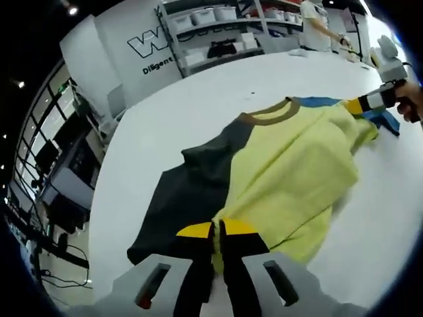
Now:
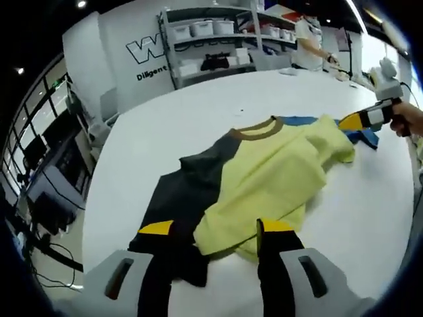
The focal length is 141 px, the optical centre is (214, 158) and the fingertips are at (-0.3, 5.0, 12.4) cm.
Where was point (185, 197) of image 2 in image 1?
[188, 197]
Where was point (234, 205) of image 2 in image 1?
[248, 208]
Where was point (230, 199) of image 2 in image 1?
[242, 201]
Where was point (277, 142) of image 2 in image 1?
[295, 127]
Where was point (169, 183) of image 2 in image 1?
[172, 181]
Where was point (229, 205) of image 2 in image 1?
[240, 208]
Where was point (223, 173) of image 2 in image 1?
[232, 167]
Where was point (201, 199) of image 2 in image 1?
[206, 198]
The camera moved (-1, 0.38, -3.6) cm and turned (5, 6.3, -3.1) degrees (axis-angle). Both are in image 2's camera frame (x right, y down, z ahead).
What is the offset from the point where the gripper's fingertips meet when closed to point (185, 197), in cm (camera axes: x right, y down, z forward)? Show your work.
In image 1: (188, 197)
Lens distortion: small
Without the rotation = (188, 197) rotated by (-5, -6.3, 3.1) degrees = (168, 210)
Disparity in x = 168 − 185 = -17 px
Pixels from centre = 168 − 214 = -46 px
Depth = (focal length × move right − pixels from centre × move ahead) / disparity = (141 × (-1) − (-46) × (-3.6)) / (-17) = (-141 − 165.6) / (-17) = -306.6 / (-17) = 18.0 cm
Right of the camera ≈ -3.9 cm
Down from the camera ≈ 5.2 cm
Offset = (right, down, depth) − fingertips = (-3.9, 5.2, 18.0) − (-0.3, 5.0, 12.4) = (-3.6, 0.2, 5.6) cm
Between the fingers? no
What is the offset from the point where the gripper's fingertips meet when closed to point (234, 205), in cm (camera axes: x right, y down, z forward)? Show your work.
In image 1: (248, 208)
Lens distortion: small
Without the rotation = (248, 208) rotated by (-5, -6.3, 3.1) degrees = (230, 223)
Disparity in y = 223 − 205 = 18 px
Pixels from centre = 223 − 158 = 65 px
Depth = (focal length × move down − pixels from centre × move ahead) / disparity = (141 × 0.38 − 65 × (-3.6)) / 18 = (53.58 − (-234)) / 18 = 287.58 / 18 = 16.0 cm
Right of the camera ≈ 2.4 cm
Down from the camera ≈ 5.6 cm
Offset = (right, down, depth) − fingertips = (2.4, 5.6, 16.0) − (-0.3, 5.0, 12.4) = (2.7, 0.6, 3.6) cm
Between the fingers? no
